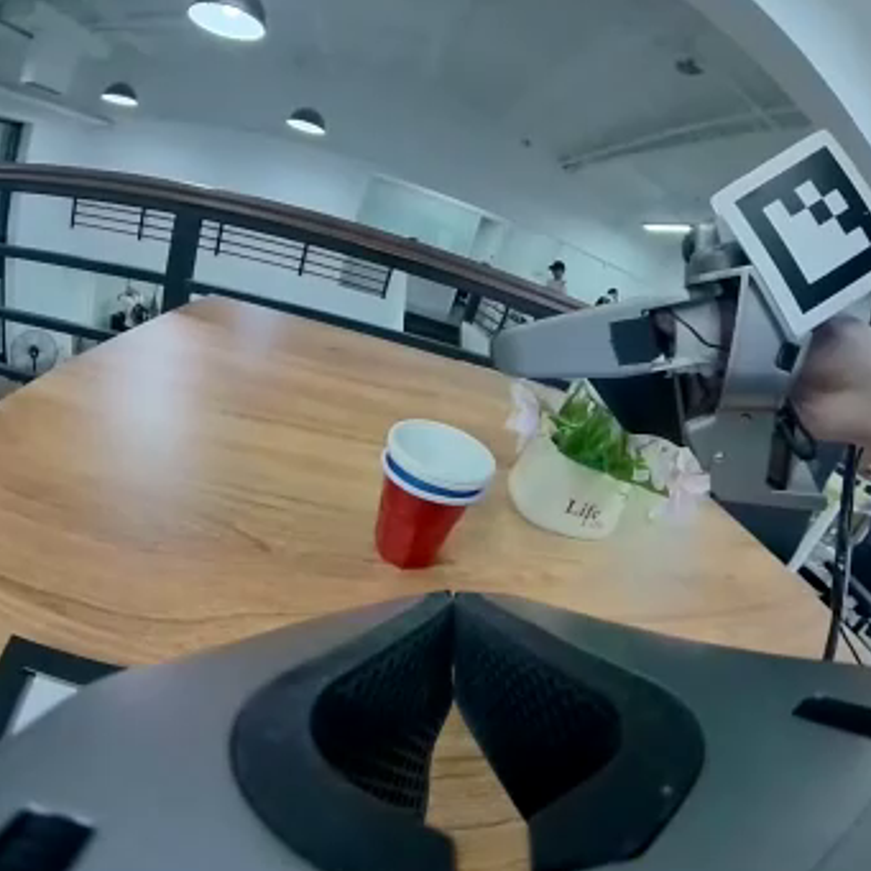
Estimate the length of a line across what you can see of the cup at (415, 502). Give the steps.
True size ~ 11.0 cm
Endpoints: (387, 560), (453, 428)
Size in pixels = sqrt((453 - 387)**2 + (560 - 428)**2) = 148 px
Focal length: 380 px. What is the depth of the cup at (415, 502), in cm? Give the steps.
Distance = focal length * true size / size in pixels = 380 * 11.0 / 148 = 28.2 cm
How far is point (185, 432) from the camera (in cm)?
31.7
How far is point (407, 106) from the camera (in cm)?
428.2
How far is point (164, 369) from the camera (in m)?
0.400
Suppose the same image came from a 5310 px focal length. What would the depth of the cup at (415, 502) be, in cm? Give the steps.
Distance = focal length * true size / size in pixels = 5310 * 11.0 / 148 = 394.7 cm
